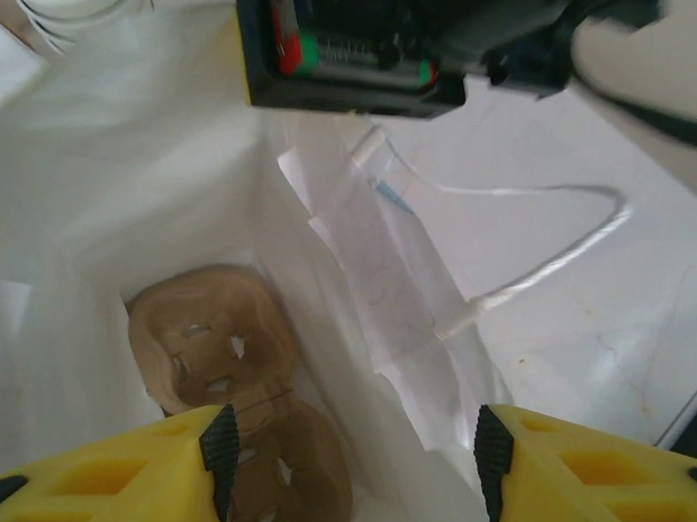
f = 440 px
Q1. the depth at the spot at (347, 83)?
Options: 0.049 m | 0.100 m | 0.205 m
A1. 0.100 m

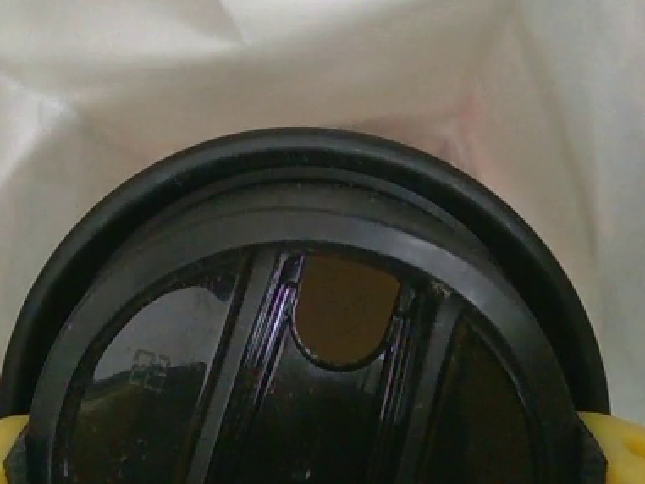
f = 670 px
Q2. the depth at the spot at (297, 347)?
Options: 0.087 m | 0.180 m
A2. 0.087 m

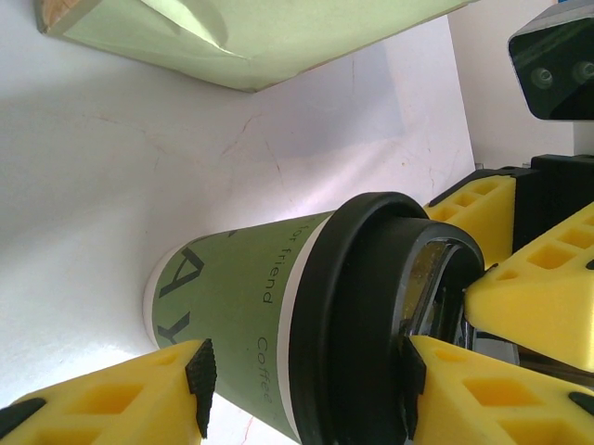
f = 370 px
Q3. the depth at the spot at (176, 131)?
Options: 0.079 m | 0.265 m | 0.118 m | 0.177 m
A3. 0.177 m

